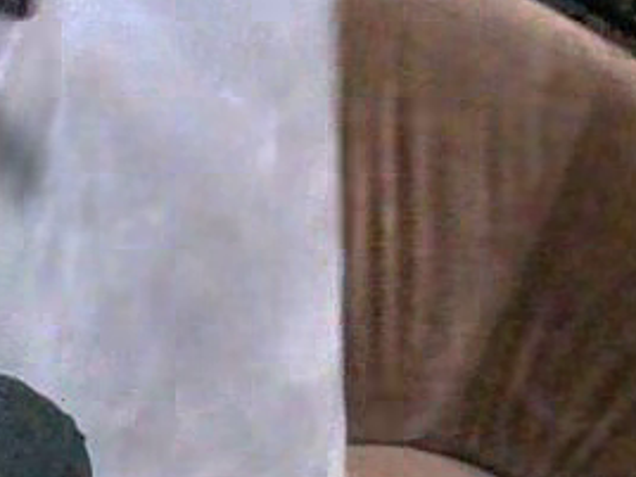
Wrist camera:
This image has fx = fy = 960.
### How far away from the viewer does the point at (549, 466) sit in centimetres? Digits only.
74.8

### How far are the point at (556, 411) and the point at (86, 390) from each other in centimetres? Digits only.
41.3

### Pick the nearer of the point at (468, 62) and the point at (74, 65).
point at (74, 65)

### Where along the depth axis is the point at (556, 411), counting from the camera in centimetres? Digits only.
73.4

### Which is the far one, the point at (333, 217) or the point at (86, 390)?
point at (333, 217)

